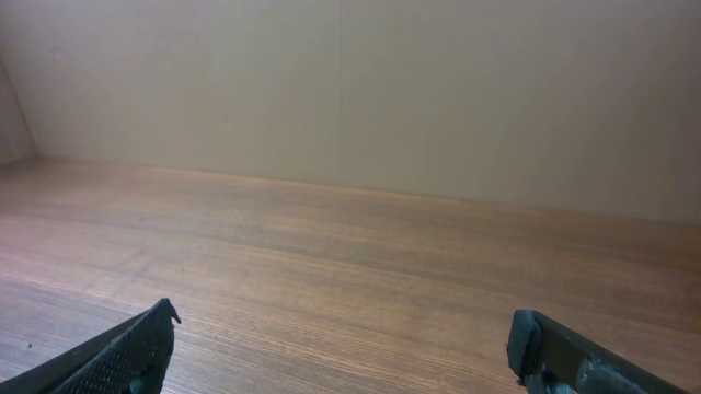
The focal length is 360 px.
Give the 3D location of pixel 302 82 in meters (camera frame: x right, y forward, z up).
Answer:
(-0.076, 0.616, 0.197)

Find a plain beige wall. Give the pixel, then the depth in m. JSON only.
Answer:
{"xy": [351, 88], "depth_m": 0.594}

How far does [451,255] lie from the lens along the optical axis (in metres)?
0.457

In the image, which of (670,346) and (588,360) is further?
(670,346)

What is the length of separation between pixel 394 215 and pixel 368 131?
0.156 m

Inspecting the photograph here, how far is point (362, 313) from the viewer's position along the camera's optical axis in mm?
365

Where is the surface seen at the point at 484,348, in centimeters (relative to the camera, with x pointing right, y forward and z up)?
(12.5, 32.1, -13.9)

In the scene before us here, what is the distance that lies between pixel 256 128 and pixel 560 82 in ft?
1.670

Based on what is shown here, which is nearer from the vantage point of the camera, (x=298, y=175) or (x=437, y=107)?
(x=437, y=107)

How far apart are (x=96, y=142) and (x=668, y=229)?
1105 millimetres

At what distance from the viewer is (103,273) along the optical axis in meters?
0.433

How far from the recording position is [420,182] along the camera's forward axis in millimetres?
625

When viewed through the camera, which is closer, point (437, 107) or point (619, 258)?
point (619, 258)

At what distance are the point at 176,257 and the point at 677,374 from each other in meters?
0.529

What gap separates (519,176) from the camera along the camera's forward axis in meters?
0.570

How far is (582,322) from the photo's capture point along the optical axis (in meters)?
0.346

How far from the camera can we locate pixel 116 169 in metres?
0.782

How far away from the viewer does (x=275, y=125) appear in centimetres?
66.6
